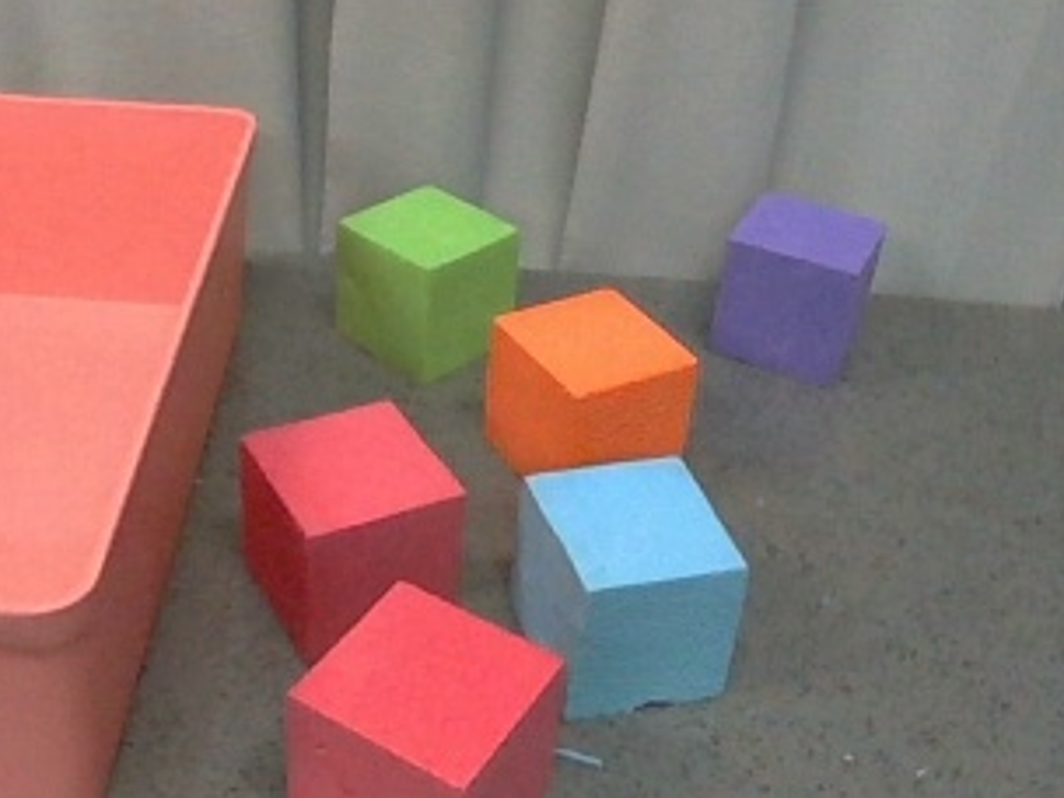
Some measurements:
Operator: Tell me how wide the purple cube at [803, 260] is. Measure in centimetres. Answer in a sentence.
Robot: For the purple cube at [803, 260], the width is 6.5 centimetres.
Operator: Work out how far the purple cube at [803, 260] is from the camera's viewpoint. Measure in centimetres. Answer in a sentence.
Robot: The camera sees the purple cube at [803, 260] at a depth of 63.0 centimetres.
